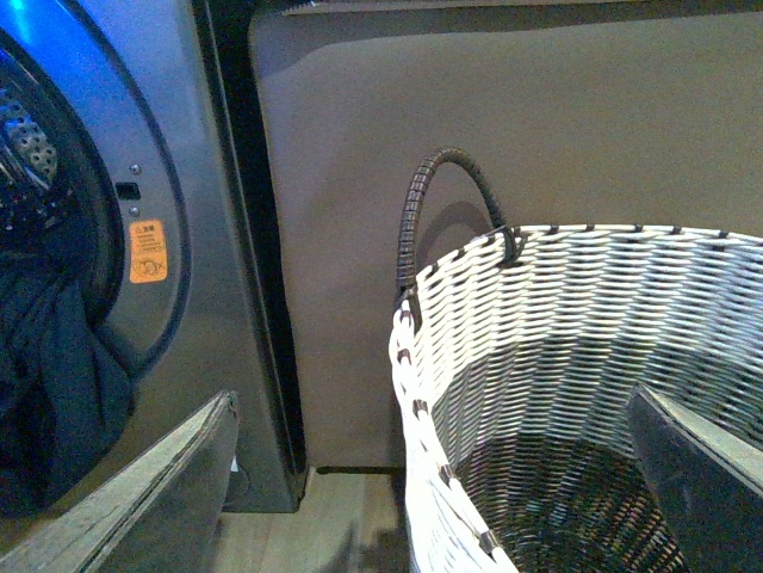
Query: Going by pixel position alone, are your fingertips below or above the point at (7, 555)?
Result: Above
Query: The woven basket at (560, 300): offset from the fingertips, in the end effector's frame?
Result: Right: 0.159 meters, down: 0.159 meters, forward: 0.307 meters
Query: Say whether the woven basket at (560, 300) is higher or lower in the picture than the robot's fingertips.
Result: Higher
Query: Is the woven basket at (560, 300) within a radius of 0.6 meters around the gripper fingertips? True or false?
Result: True
